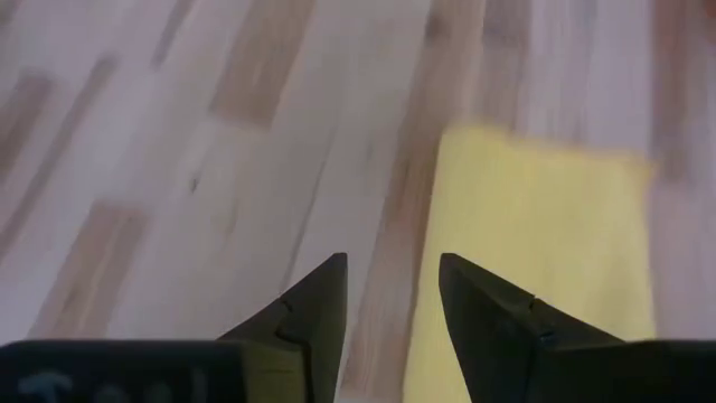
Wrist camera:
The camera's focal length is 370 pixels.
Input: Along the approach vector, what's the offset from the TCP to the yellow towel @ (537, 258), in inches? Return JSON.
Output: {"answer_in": 4.2}
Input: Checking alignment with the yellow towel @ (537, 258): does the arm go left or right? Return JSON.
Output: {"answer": "right"}
